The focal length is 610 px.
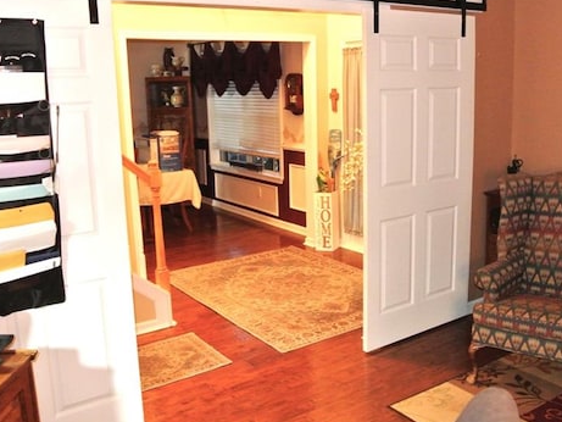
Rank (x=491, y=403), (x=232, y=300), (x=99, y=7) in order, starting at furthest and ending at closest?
(x=232, y=300) > (x=99, y=7) > (x=491, y=403)

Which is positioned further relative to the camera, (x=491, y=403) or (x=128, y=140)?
(x=128, y=140)

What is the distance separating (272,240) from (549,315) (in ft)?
12.6

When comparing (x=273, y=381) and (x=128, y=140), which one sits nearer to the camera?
(x=273, y=381)

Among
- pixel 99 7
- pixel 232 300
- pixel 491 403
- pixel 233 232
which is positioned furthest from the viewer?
pixel 233 232

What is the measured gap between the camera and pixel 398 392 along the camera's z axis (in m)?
3.37

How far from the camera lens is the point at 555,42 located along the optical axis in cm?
406

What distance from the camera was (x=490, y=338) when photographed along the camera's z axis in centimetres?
333

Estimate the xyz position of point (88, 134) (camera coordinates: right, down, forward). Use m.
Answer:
(-0.83, -0.33, 2.69)

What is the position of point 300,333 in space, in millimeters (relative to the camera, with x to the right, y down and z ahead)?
(135, 842, 4208)

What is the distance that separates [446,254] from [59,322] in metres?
2.50

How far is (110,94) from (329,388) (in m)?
1.97

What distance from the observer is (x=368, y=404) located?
3.27m

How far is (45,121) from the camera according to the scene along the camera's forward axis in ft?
8.40

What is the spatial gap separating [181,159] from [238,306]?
3.11m

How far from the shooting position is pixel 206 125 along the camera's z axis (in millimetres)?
8511

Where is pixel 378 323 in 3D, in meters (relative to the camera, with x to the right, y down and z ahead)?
(0.62, 0.71, 3.83)

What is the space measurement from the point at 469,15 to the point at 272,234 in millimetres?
3675

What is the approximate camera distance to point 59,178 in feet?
8.69

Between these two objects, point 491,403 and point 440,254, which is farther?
point 440,254

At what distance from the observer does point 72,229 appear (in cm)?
272

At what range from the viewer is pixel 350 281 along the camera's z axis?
5261mm

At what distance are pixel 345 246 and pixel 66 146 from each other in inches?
161
